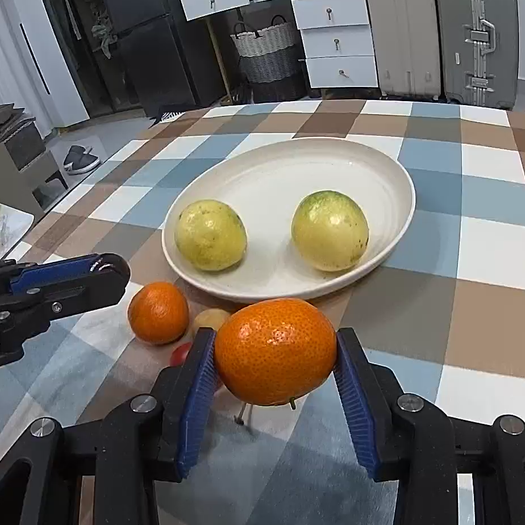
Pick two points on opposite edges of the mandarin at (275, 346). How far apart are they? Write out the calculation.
Real size: about 3.4 cm
Edges: (273, 406), (278, 298)
Size in pixels = sqrt((278 - 273)^2 + (406 - 298)^2) = 108 px
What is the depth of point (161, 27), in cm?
168.8
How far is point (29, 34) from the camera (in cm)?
205.3
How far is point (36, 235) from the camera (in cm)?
37.3
